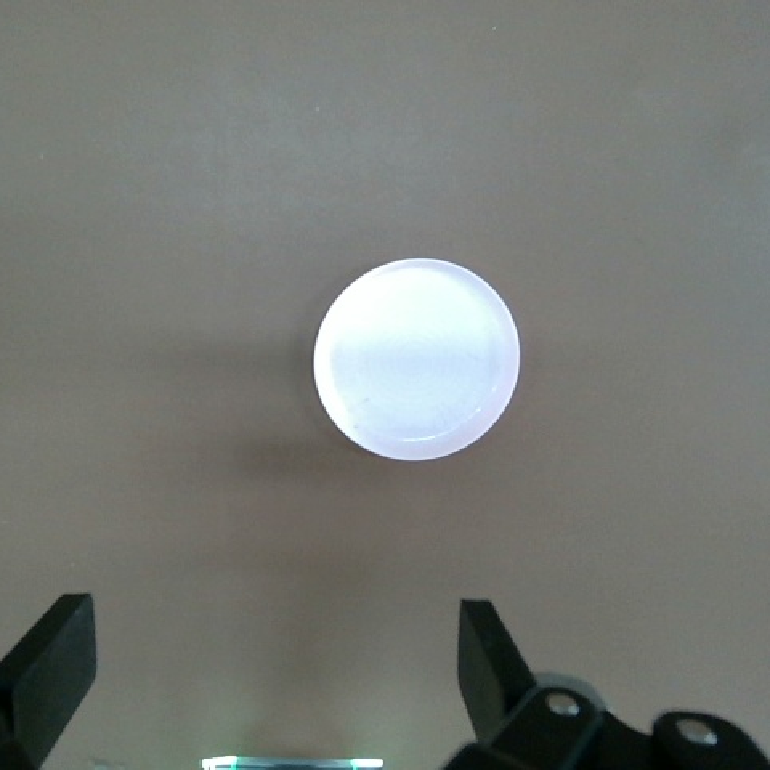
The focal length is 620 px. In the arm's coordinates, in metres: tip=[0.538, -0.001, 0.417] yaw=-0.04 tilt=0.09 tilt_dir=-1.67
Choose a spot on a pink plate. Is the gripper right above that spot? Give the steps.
Pink plate: pixel (416, 358)
Going straight down, the gripper lands at: (309, 359)
Offset right in the picture ≈ 0.098 m
Offset up in the picture ≈ 0.001 m
Picture right, in the arm's axes = (cos(yaw), sin(yaw)) = (cos(-0.04), sin(-0.04)) = (0.999, -0.040)
Picture up, in the arm's axes = (-sin(yaw), cos(yaw)) = (0.040, 0.999)
Move = offset right * picture right + offset up * picture up = 0.098 * (0.999, -0.040) + 0.001 * (0.040, 0.999) = (0.098, -0.003) m
New position = tip + move = (0.538, -0.001) + (0.098, -0.003) = (0.636, -0.004) m
Distance to move = sqrt(0.098^2 + (-0.003)^2) = 0.098 m
Lined up (within 0.02 m)? 0.098 >= 0.02, so no
